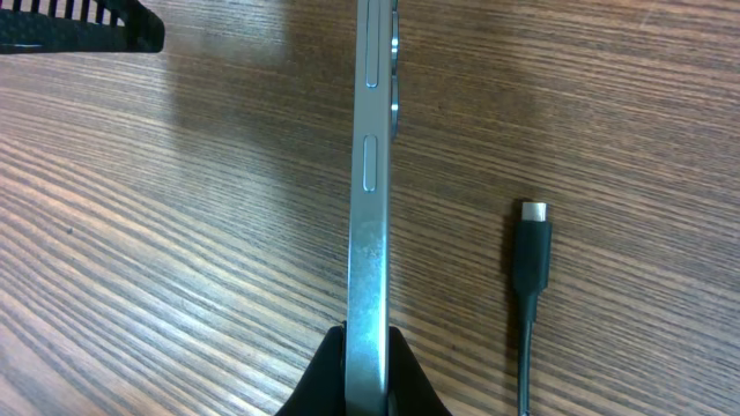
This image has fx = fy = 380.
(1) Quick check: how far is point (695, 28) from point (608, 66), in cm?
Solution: About 2.6 cm
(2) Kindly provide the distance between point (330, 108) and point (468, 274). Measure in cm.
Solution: About 8.8 cm
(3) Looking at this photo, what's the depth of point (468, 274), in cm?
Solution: About 13.8 cm
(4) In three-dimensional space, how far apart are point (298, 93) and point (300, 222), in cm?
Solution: About 5.6 cm
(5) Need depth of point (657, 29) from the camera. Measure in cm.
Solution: About 12.2 cm
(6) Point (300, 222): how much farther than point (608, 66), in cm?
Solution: About 3.5 cm
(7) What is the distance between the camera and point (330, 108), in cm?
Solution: About 15.8 cm
